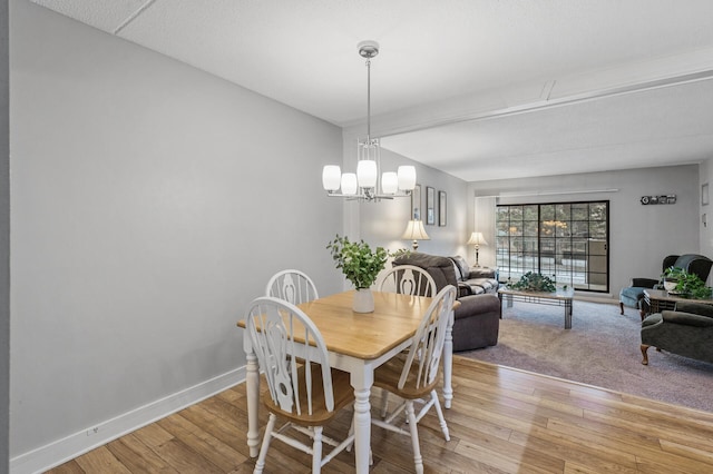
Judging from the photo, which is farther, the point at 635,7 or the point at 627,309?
the point at 627,309

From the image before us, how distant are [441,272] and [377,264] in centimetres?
175

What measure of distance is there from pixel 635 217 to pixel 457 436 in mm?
6288

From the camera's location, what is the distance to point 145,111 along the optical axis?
2.25 meters

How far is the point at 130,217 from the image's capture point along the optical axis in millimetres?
2189

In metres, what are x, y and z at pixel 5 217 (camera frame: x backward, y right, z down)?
(-0.27, -0.28, -0.02)

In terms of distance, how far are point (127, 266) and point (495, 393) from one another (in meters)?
2.75

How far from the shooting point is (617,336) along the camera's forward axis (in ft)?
14.0

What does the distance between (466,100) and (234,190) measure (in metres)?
2.13

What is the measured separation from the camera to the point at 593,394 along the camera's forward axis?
103 inches

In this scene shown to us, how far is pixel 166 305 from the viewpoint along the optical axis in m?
2.38

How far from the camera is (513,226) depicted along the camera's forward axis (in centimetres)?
758

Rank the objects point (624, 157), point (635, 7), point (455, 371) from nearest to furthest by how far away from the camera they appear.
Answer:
point (635, 7) < point (455, 371) < point (624, 157)

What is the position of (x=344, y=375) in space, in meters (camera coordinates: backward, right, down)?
(-1.91, -0.06, 0.77)

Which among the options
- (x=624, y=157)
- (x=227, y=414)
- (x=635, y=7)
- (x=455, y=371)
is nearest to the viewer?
(x=635, y=7)

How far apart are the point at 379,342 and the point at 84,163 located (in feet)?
6.42

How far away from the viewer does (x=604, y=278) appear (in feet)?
21.6

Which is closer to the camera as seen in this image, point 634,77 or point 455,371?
point 634,77

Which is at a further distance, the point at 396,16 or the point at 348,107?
the point at 348,107

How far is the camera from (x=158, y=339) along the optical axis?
234cm

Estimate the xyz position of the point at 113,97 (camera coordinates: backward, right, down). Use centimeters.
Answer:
(-210, -149, -86)

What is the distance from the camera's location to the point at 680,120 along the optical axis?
3.61 metres

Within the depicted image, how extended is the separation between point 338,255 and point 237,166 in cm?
129
